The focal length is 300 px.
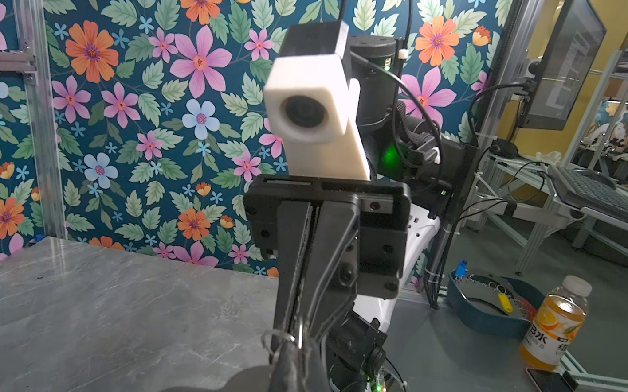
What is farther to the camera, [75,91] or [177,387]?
[75,91]

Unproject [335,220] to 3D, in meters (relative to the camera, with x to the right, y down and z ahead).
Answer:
(0.011, 0.012, 0.164)

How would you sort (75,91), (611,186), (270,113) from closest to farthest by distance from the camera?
(270,113) < (75,91) < (611,186)

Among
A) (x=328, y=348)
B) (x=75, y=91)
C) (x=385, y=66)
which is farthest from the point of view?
(x=75, y=91)

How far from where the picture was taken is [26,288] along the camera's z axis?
58.0 cm

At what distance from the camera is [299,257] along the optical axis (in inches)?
6.04

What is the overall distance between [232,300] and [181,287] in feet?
0.40

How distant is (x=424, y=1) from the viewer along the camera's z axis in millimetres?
605

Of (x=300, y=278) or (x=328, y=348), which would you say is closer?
(x=300, y=278)

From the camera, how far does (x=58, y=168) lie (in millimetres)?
733

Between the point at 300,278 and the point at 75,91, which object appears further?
the point at 75,91

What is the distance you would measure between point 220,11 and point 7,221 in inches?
25.80

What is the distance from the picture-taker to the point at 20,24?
1.943ft

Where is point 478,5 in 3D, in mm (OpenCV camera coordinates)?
(332, -363, 608)

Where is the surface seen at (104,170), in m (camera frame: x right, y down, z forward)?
(-0.536, -0.062, 0.736)

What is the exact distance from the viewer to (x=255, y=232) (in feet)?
0.66

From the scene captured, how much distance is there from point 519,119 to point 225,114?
0.59 metres

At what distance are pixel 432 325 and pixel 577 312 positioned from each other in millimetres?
271

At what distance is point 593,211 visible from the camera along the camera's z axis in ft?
1.69

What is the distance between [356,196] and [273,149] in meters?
0.57

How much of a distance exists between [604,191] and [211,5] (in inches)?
34.96

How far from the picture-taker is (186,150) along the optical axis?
2.357ft

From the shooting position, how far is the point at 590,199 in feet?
1.72
